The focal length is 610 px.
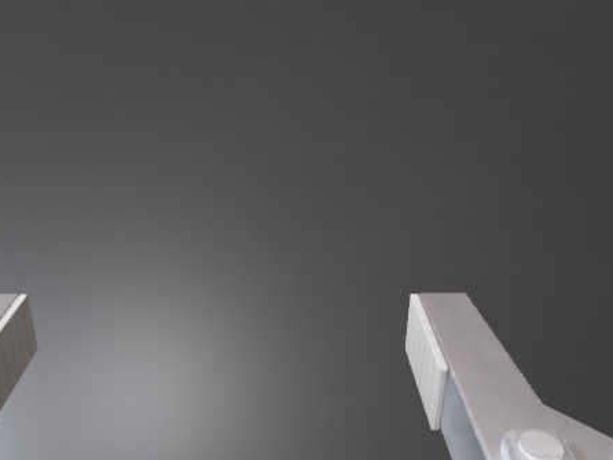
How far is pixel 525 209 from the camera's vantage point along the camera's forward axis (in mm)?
234

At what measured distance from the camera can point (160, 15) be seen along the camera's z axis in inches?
10.95

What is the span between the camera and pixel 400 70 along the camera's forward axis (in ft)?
0.89

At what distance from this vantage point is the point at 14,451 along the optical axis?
17.2 cm

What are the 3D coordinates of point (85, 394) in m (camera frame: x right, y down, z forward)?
(-0.067, 0.050, 0.182)

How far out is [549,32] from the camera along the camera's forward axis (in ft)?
0.96

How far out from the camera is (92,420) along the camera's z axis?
0.586ft

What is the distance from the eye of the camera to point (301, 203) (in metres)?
0.23

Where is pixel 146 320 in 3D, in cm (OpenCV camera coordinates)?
(-5.2, 3.0, 19.7)

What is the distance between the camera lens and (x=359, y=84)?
0.865 ft

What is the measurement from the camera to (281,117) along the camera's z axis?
0.819ft

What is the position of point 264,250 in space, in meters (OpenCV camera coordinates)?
(-0.015, 0.007, 0.215)
